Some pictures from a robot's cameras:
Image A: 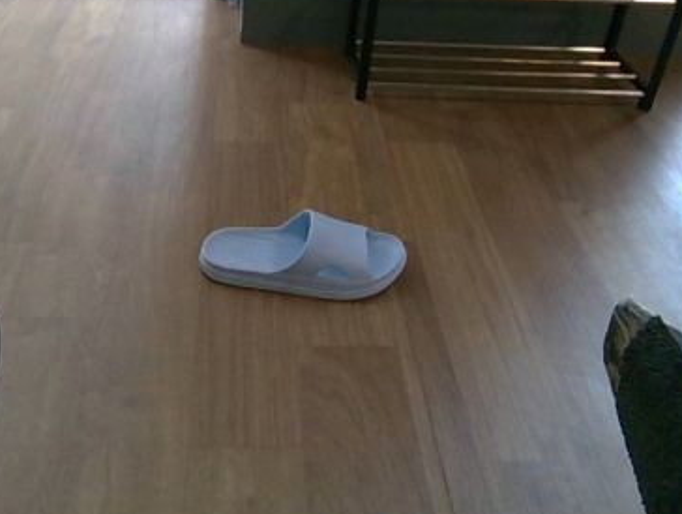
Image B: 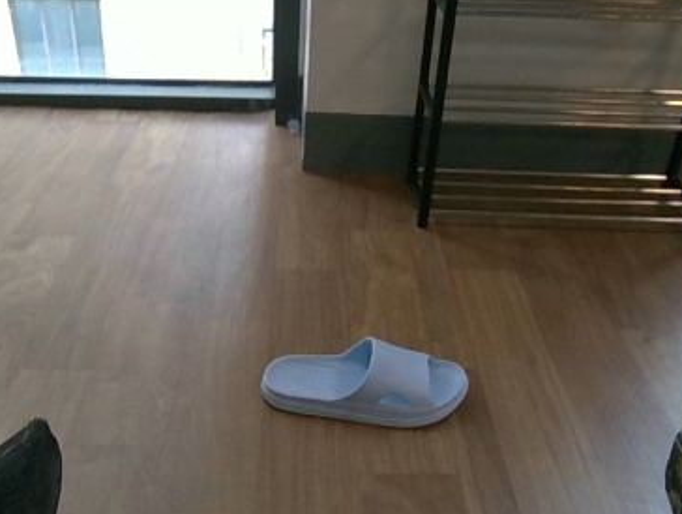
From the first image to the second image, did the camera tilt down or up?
Up.
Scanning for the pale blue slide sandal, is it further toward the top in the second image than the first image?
No.
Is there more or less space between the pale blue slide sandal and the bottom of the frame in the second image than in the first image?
Less.
